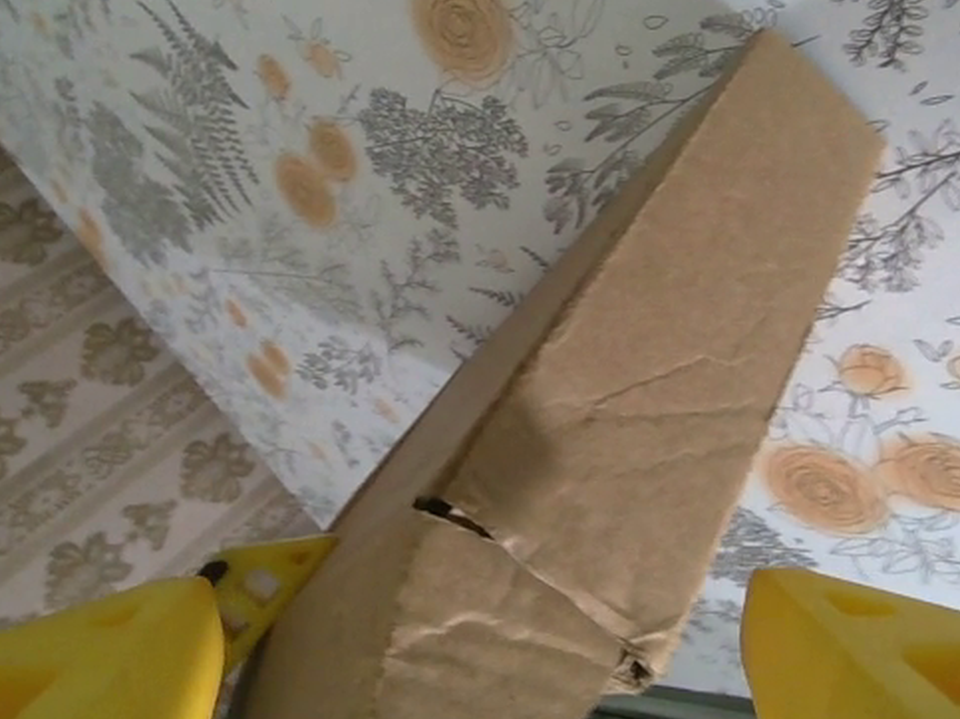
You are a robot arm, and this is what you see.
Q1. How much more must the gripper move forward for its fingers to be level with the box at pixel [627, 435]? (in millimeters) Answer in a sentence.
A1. The gripper's remaining advance to be level with the box at pixel [627, 435] is 28 millimeters.

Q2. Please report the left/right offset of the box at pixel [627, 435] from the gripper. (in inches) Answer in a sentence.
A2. The side-to-side move that centers the gripper on the box at pixel [627, 435] is 0.9 inches right.

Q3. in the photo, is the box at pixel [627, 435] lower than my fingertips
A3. No.

